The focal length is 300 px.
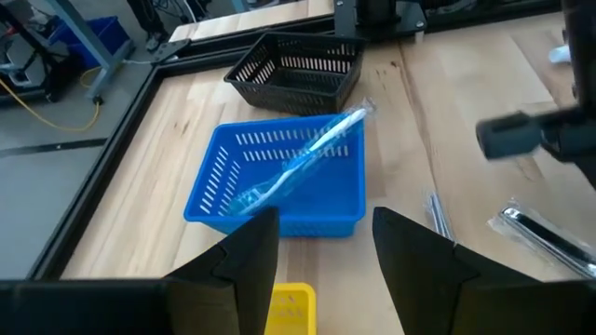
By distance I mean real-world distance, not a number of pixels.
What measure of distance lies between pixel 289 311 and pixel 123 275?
185mm

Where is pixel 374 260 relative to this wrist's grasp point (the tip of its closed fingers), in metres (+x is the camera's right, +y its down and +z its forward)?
(0.053, 0.058, 0.148)

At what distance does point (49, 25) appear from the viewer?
2.46 m

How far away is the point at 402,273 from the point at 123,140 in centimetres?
44.9

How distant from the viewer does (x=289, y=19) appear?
1.824ft

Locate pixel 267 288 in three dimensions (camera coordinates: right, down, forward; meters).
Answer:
(-0.009, 0.034, 0.087)

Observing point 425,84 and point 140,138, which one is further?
point 140,138

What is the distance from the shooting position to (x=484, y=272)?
0.06 meters

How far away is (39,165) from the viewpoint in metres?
1.89

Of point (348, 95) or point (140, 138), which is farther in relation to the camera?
point (140, 138)

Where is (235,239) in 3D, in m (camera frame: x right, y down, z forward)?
(-0.017, 0.018, 0.079)

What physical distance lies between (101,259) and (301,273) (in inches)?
8.61

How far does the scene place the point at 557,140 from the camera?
197 mm

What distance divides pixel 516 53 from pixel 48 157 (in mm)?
2436

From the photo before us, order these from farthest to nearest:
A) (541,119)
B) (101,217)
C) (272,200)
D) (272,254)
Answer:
(101,217) → (272,200) → (541,119) → (272,254)

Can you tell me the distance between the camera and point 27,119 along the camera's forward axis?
2.27m

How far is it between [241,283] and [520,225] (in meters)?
0.26

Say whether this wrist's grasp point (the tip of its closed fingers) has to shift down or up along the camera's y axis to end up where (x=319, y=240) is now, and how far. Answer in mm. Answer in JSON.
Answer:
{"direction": "down", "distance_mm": 46}

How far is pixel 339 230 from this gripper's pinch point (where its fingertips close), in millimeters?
149

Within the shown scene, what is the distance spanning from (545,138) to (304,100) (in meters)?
0.22

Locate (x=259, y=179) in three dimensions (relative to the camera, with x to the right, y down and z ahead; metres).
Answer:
(-0.045, 0.010, 0.333)

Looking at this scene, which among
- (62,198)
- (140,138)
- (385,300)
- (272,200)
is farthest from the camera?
(62,198)

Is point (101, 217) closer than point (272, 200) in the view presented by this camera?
No

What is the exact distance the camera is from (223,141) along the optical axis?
1.053 feet

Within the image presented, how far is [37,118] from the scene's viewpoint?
7.343 ft

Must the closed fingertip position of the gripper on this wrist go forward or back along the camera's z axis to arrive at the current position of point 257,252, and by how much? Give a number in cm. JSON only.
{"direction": "back", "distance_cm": 3.4}

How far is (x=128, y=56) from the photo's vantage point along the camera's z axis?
104.97 inches
